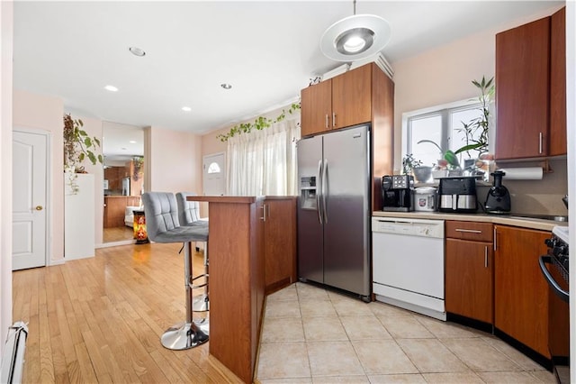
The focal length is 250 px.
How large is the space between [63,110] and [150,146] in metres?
1.61

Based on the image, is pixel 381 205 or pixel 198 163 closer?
pixel 381 205

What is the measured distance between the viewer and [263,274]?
2410mm

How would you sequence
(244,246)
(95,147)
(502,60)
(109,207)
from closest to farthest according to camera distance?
(244,246)
(502,60)
(95,147)
(109,207)

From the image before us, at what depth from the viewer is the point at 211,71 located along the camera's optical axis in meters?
3.07

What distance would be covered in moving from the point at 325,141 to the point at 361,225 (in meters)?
0.96

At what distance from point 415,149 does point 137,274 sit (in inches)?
152

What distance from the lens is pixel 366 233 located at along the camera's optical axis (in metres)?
2.41

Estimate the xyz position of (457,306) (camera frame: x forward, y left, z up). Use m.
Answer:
(1.94, -1.34, -0.91)

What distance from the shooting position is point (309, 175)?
9.28 ft

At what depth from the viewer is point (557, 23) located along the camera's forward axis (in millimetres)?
1641

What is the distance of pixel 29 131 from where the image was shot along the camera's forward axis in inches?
142

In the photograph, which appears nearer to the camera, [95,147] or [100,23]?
[100,23]

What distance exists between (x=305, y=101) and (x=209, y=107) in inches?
84.5

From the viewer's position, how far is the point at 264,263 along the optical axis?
2.50 m

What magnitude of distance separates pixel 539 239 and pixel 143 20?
11.1 feet

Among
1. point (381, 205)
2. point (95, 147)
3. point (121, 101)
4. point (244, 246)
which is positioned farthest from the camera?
point (95, 147)

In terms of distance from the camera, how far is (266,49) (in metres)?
2.60

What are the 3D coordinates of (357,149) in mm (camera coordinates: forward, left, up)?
(2430, -690, 423)

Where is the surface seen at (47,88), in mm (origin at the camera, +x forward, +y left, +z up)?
(3490, 3420, 1464)

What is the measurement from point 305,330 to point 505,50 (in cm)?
267

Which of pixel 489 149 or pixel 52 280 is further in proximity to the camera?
pixel 52 280

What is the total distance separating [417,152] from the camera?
2752 mm
